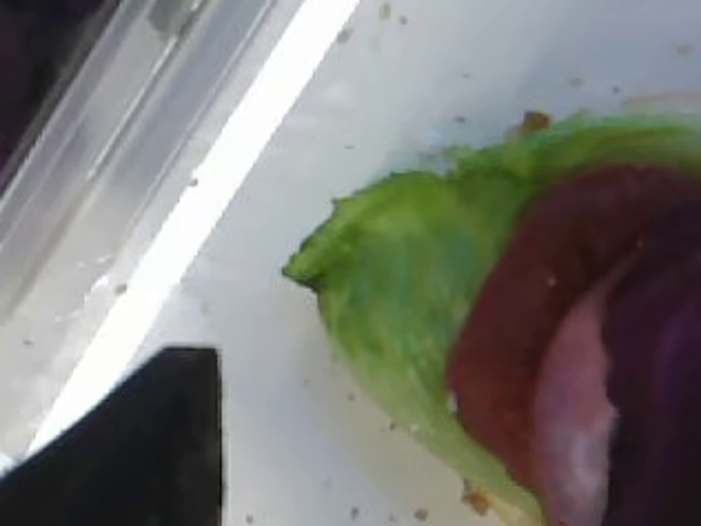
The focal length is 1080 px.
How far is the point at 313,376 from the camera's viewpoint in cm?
21.9

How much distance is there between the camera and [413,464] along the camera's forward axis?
0.220 meters

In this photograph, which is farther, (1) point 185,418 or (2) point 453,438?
(2) point 453,438

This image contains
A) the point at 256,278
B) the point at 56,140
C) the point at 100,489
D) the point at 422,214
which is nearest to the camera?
the point at 100,489

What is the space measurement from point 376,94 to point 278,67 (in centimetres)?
1.9

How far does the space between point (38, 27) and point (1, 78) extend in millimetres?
11

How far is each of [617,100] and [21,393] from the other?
133mm

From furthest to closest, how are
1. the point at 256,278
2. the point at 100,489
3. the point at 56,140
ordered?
the point at 256,278, the point at 56,140, the point at 100,489

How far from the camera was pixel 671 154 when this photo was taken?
0.171m

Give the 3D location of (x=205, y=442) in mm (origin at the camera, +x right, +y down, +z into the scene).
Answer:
(-15, 18, 116)

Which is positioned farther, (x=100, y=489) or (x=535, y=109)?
(x=535, y=109)

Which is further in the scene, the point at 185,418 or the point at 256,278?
the point at 256,278

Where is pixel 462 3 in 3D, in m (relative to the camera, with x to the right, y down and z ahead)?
(0.020, -0.047, 0.192)

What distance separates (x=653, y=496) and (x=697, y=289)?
0.100ft

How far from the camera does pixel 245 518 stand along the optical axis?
0.231 m

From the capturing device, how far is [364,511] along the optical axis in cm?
22.5

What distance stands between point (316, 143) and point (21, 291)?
6.7 cm

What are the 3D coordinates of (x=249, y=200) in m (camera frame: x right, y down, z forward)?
(-0.019, -0.012, 0.211)

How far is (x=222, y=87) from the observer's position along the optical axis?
0.673 feet

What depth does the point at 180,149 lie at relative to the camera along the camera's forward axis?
21.0 centimetres

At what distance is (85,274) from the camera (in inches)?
8.71

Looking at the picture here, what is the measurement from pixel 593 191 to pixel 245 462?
9.6 centimetres

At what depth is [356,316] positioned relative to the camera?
0.194 m
